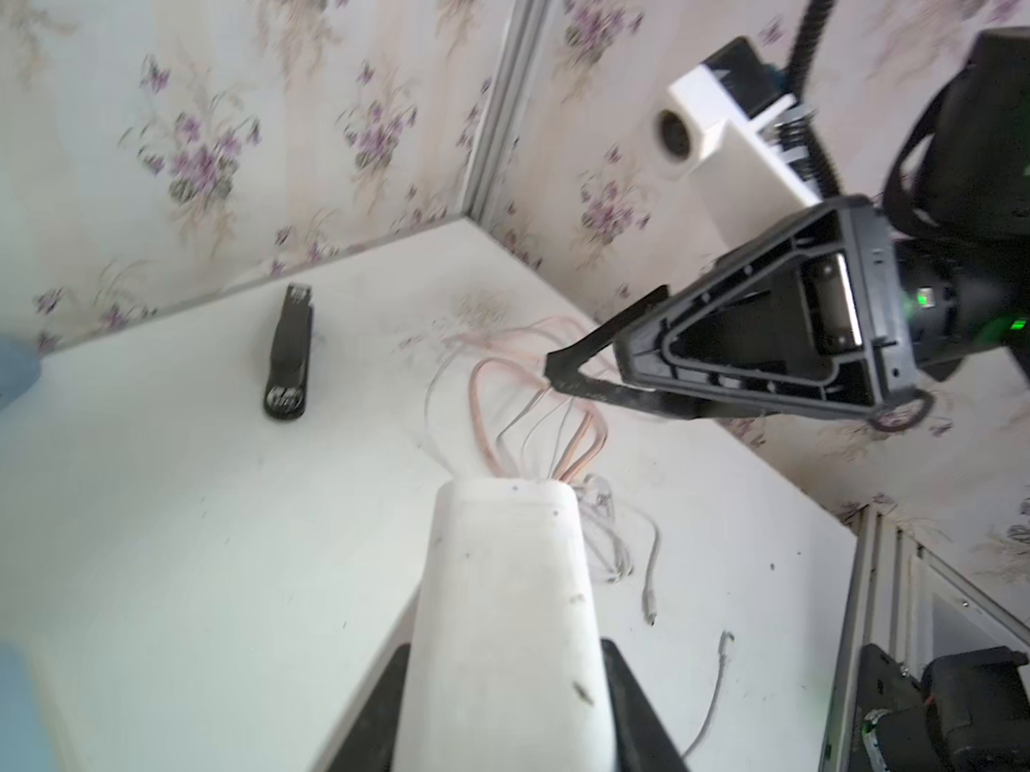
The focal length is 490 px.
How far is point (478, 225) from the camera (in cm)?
85.9
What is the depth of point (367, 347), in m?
0.547
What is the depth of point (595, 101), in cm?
68.0
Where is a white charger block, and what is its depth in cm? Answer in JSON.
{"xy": [503, 734], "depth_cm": 6.6}
